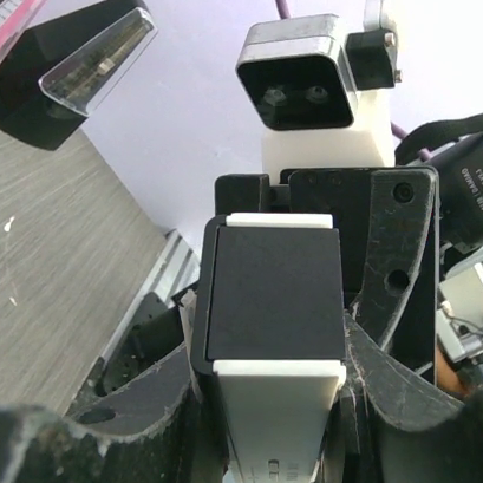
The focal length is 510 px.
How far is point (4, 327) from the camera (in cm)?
42.0
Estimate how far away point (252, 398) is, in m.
0.084
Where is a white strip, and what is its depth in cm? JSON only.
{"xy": [241, 220], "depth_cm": 9.0}
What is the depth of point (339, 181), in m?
0.207
